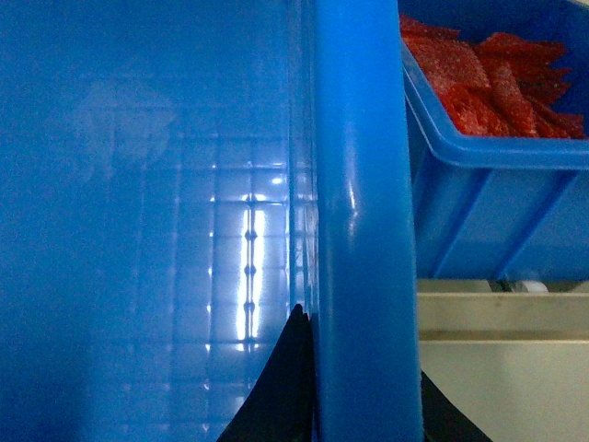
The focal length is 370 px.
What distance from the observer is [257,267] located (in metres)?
0.21

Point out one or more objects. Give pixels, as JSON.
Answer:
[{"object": "pale metal rail", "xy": [507, 318]}]

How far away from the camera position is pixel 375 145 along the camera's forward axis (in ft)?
0.22

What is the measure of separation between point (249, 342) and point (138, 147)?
0.14 meters

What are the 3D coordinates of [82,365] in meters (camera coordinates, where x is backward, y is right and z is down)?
(-0.201, -0.120, 0.074)

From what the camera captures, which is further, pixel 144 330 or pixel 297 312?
pixel 144 330

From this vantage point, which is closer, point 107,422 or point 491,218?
point 107,422

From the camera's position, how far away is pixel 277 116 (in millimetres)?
237

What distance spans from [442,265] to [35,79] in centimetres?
34.6

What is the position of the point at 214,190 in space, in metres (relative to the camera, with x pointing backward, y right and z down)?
(-0.222, -0.052, -0.023)

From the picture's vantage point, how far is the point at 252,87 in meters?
0.24

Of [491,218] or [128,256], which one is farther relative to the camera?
[491,218]

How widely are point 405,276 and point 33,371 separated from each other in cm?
22.4

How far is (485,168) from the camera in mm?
246

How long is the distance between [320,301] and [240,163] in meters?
0.17

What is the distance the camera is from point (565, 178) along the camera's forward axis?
262 millimetres

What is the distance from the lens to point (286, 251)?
0.22 meters

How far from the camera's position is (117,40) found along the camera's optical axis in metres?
0.24
